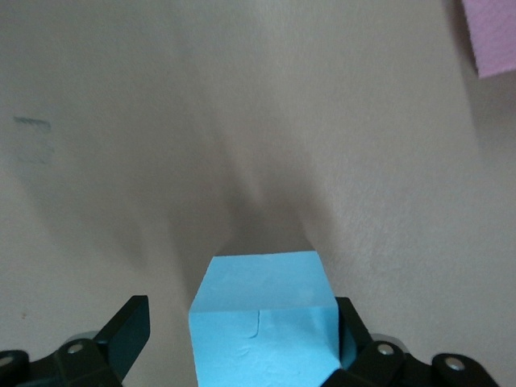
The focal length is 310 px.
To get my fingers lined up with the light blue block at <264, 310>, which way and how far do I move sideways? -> right: 1.2 cm
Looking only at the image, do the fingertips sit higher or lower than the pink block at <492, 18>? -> lower
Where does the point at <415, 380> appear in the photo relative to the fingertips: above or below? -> below
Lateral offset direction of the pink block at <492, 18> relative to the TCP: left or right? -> right
